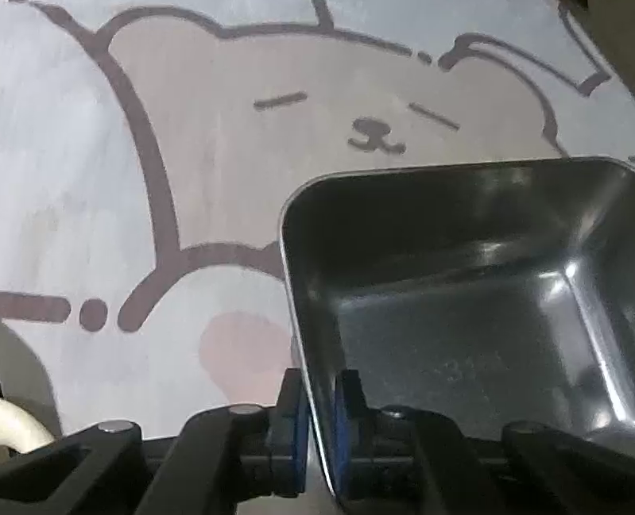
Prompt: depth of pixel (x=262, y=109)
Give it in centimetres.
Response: 32.4 centimeters

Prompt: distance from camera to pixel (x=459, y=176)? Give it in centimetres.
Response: 18.4 centimeters

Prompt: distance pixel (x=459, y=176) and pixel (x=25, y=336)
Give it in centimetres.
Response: 17.4 centimeters

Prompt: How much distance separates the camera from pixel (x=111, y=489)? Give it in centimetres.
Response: 7.6 centimeters

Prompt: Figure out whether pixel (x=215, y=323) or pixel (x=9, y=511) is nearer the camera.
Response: pixel (x=9, y=511)

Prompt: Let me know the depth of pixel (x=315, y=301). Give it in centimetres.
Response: 18.8 centimeters

